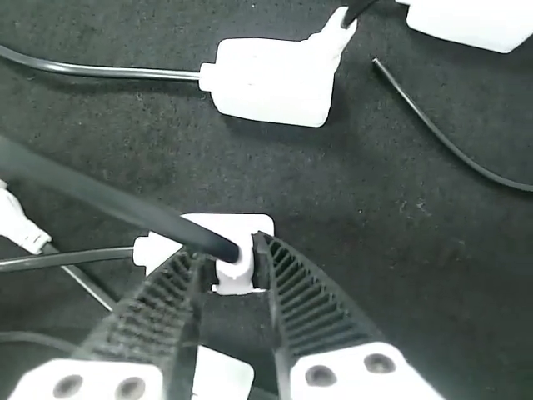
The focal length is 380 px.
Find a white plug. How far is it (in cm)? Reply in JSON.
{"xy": [260, 79], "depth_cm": 15.1}
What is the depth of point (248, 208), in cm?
16.6
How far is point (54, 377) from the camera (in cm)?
7.2
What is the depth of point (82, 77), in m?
0.18
